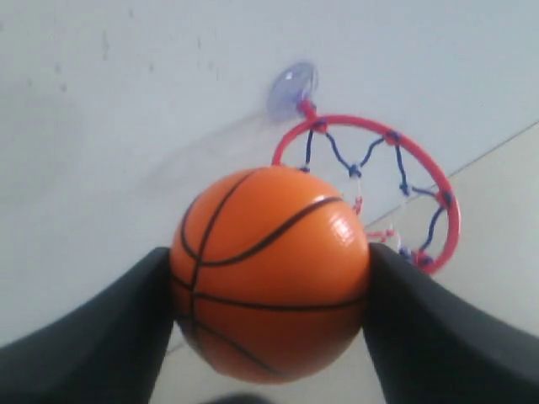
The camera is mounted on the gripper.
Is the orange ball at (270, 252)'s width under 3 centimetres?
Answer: no
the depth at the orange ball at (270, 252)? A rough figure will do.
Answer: Estimated at 4 inches.
